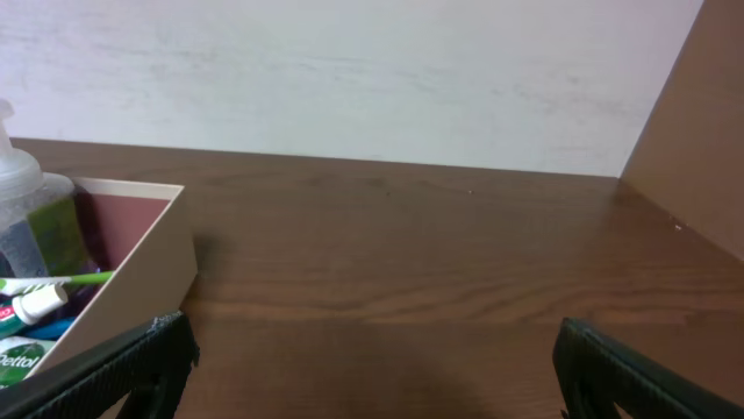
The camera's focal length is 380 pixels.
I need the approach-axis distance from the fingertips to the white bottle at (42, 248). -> 5.9 inches
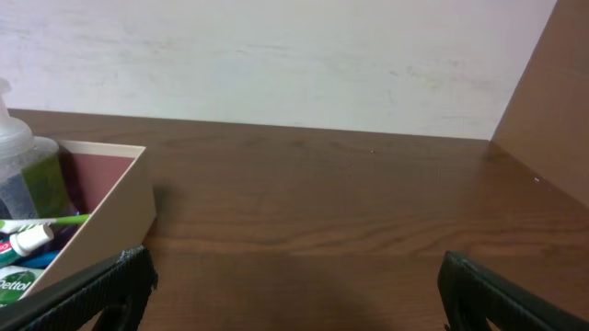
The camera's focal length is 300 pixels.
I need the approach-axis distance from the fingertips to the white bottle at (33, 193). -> 5.9 inches
